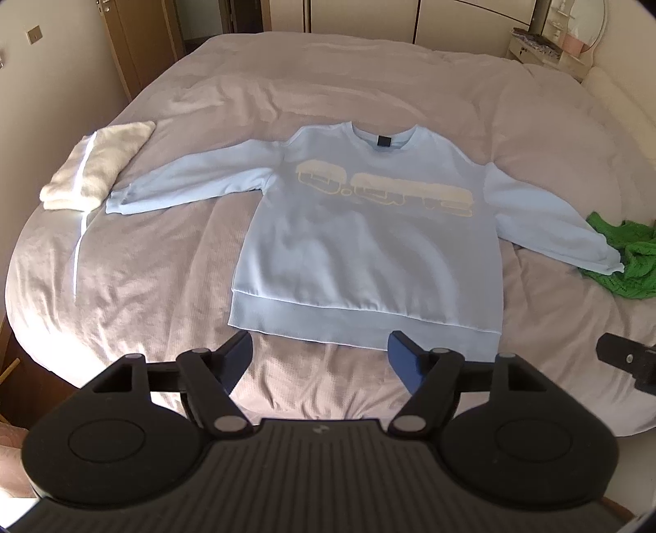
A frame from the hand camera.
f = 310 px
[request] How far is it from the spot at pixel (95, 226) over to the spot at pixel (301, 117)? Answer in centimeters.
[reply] Straight line: 55 centimeters.
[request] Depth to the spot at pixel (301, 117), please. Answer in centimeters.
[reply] Its depth is about 71 centimeters.
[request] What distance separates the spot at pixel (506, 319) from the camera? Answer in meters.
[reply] 0.42 meters, roughly.
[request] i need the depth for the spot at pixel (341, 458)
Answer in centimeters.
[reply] 5 centimeters, roughly.
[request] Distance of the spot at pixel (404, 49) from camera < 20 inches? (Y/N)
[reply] N
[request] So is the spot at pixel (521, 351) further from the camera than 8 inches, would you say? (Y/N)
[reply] Y
